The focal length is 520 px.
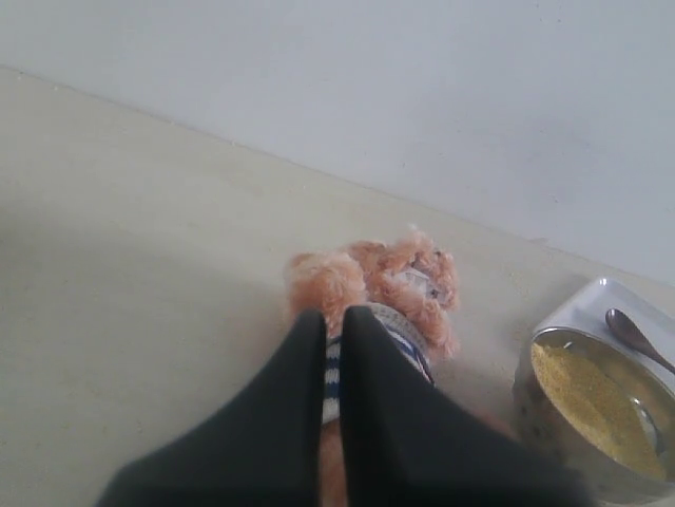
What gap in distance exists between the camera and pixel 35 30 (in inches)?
24.72

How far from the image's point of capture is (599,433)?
1.320 feet

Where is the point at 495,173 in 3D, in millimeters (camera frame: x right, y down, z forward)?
(213, -75, 697)

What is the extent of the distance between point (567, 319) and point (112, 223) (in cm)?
48.8

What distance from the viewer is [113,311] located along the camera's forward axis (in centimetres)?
39.0

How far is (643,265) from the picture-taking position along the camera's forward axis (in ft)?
2.520

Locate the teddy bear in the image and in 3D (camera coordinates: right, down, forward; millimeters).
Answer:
(394, 280), at (42, 36, 369)

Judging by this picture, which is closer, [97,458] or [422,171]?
[97,458]

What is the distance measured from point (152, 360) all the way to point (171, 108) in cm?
40.5

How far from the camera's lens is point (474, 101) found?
0.639m

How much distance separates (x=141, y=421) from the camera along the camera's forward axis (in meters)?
0.325

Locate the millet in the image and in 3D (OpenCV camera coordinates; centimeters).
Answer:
(596, 407), at (21.1, 14.3, 42.4)

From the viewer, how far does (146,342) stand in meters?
0.375

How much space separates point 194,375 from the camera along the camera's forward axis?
1.200 ft

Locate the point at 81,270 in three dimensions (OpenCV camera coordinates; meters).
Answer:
(-0.201, 0.032, 0.414)

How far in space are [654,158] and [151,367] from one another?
644mm

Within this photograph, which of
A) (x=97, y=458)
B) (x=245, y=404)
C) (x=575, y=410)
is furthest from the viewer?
(x=575, y=410)

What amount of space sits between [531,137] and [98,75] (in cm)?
55.0

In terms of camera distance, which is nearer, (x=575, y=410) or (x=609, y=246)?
(x=575, y=410)
